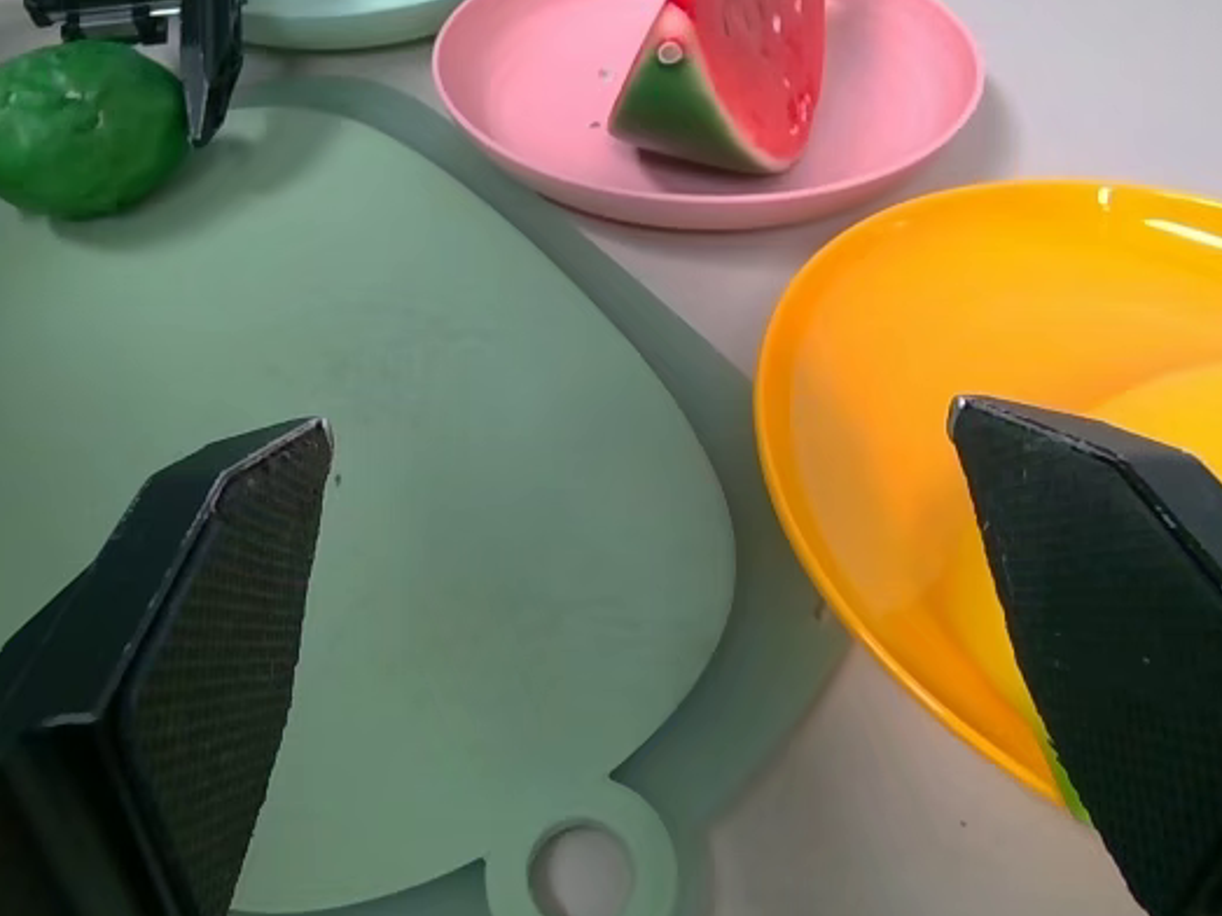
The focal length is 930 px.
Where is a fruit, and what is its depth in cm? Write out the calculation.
Position in the image: (75, 127)
Edges: (59, 46), (85, 219)
Size in pixels = √((85 − 59)² + (219 − 46)²) = 175 px
Real size ≈ 5.3 cm
Distance = focal length × real size ÷ size in pixels = 930 × 5.3 ÷ 175 = 28.2 cm
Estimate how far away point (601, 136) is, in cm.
32.7
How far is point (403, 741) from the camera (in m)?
0.182
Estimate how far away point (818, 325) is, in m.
0.244
